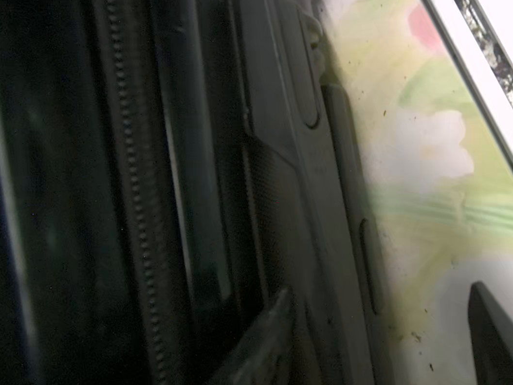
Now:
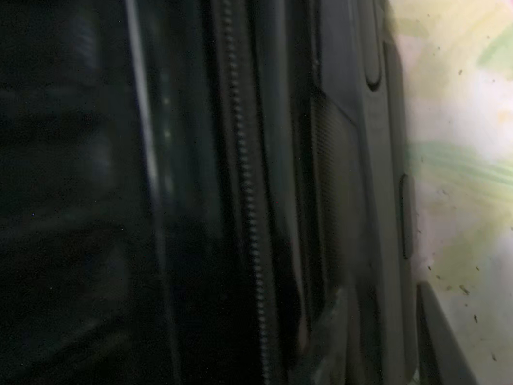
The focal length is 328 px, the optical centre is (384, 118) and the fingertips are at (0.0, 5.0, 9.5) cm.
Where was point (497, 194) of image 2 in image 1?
[433, 229]
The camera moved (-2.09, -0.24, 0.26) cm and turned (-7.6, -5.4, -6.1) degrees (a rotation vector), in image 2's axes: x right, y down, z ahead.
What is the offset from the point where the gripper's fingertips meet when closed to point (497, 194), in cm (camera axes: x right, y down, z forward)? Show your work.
Match in image 1: (433, 229)
Lens distortion: small
With the camera's turn undone = (433, 229) rotated by (7.6, 5.4, 6.1) degrees = (453, 190)
Shift in x = 453 - 497 = -44 px
Pixels from centre = 453 - 384 = 69 px
Depth = (focal length * move right - pixels from centre * move ahead) / shift = (328 * (-2.09) - 69 * 0.26) / (-44) = (-685.52 - 17.94) / (-44) = -703.46 / (-44) = 16.0 cm
Right of the camera: about 5.5 cm
Down from the camera: about 3.5 cm
From the fingertips = (right, down, depth) - fingertips = (5.5, 3.5, 16.0) - (0.0, 5.0, 9.5) = (5.5, -1.5, 6.5) cm
Between the fingers? no
